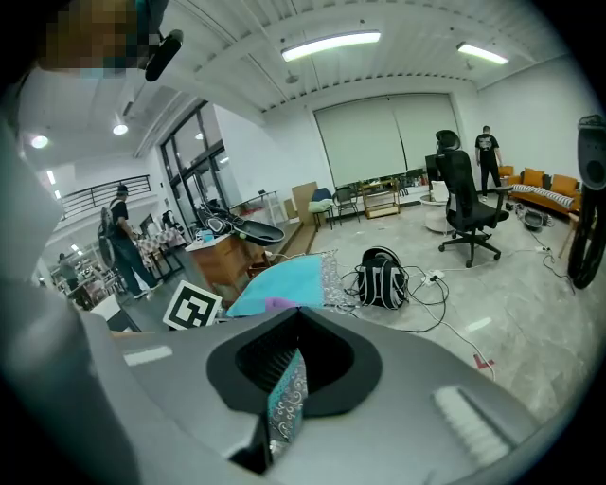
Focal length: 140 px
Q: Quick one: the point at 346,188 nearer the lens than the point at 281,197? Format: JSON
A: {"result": true}
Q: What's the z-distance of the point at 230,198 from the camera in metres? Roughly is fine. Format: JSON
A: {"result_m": 4.1}
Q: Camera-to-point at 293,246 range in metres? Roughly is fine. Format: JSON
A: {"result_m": 2.3}
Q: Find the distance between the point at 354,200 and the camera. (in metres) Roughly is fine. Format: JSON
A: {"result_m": 3.0}
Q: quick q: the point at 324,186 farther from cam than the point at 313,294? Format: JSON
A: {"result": true}
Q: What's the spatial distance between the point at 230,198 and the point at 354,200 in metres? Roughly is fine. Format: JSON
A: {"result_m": 3.5}
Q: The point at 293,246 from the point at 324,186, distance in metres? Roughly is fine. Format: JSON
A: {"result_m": 1.7}
